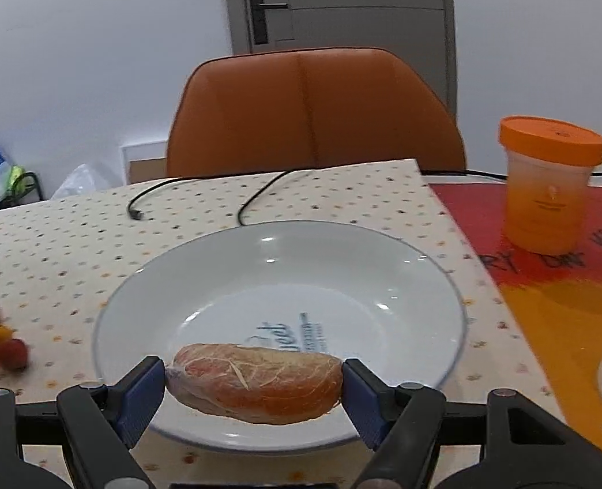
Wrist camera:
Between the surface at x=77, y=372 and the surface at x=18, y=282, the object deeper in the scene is the surface at x=18, y=282.
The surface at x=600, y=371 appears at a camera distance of 0.7 ft.
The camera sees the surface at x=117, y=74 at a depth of 5.2 ft.
